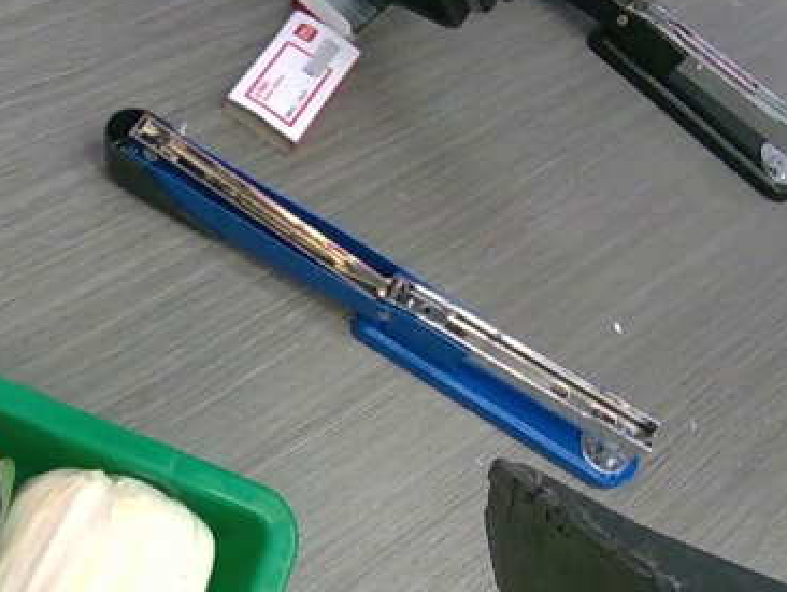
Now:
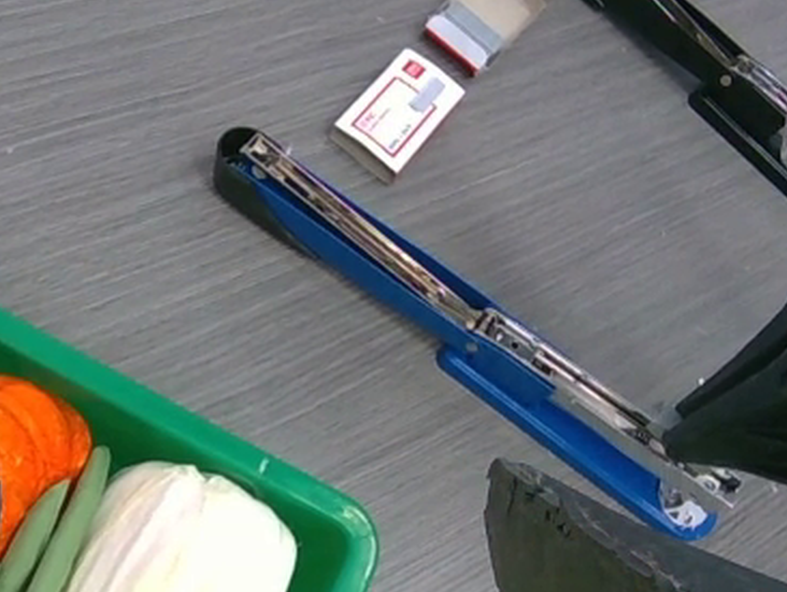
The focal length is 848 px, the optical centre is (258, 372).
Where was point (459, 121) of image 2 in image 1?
[356, 83]
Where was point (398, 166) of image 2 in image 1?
[297, 135]
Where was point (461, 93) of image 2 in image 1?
[356, 54]
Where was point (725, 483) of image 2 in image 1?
[643, 427]
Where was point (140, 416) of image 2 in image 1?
[41, 425]
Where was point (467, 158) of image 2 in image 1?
[368, 120]
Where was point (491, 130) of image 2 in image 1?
[390, 89]
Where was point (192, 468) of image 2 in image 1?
[99, 472]
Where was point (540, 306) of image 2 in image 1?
[452, 266]
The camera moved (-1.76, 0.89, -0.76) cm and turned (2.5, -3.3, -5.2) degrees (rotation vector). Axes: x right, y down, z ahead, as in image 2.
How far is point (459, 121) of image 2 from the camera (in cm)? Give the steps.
In image 1: (356, 83)
Lens distortion: small
Corrected for the turn = (356, 83) rotated by (-2.5, 3.3, 5.2) degrees = (428, 133)
Disparity in x = 428 − 459 = -31 px
Pixels from centre = 428 − 258 = 170 px
Depth = (focal length × move right − pixels from centre × move ahead) ÷ disparity = (848 × (-1.76) − 170 × (-0.76)) ÷ (-31) = (-1492.48 − (-129.2)) ÷ (-31) = -1363.28 ÷ (-31) = 44.0 cm
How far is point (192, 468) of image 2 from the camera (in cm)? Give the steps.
In image 1: (99, 472)
Lens distortion: small
Corrected for the turn = (99, 472) rotated by (-2.5, 3.3, 5.2) degrees = (138, 496)
Disparity in x = 138 − 192 = -54 px
Pixels from centre = 138 − 258 = -120 px
Depth = (focal length × move right − pixels from centre × move ahead) ÷ disparity = (848 × (-1.76) − (-120) × (-0.76)) ÷ (-54) = (-1492.48 − 91.2) ÷ (-54) = -1583.68 ÷ (-54) = 29.3 cm
